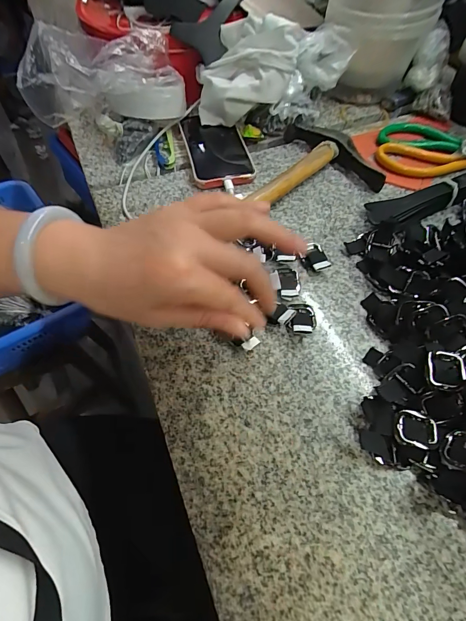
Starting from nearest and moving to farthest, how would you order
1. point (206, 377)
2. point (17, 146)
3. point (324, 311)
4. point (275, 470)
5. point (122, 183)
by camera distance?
1. point (275, 470)
2. point (206, 377)
3. point (324, 311)
4. point (122, 183)
5. point (17, 146)

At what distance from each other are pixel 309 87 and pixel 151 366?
440 mm

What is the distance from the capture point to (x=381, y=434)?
24.6cm

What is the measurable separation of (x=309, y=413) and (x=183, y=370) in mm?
108

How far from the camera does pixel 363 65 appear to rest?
0.492 meters

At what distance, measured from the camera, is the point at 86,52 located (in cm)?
42.0

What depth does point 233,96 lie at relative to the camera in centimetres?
45.2

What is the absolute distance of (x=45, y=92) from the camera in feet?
1.465

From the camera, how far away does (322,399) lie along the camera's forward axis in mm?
273

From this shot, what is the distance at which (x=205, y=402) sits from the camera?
26.8 centimetres

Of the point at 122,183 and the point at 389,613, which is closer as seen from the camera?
the point at 389,613

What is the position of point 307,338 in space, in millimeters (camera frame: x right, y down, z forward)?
(64, 27, 306)

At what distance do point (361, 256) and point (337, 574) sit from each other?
0.910ft

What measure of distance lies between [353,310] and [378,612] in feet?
0.736

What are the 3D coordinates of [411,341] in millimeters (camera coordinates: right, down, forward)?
(142, 27, 284)

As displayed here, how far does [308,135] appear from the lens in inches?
18.61

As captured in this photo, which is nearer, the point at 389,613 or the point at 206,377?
the point at 389,613

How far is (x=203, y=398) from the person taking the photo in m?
0.270

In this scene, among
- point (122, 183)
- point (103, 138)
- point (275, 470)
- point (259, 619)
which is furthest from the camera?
point (103, 138)

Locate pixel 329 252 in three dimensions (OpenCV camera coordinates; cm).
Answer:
(9.7, -5.6, 36.8)

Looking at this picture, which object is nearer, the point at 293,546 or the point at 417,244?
the point at 293,546

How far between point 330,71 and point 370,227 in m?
0.234

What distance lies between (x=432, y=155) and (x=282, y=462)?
0.423 meters
